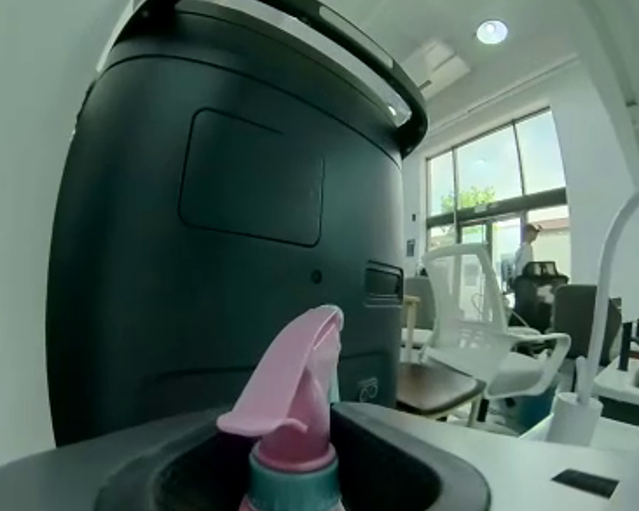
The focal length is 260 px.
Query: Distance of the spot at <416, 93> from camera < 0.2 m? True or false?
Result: False
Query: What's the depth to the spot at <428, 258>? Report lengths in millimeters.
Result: Close to 1232 mm.
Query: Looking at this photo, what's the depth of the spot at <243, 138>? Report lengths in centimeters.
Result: Close to 25.8 cm.
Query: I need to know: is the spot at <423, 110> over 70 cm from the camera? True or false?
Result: False
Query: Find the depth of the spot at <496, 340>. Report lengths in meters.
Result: Depth: 0.857 m.
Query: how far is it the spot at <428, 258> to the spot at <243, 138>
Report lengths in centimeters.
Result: ~114.9 cm
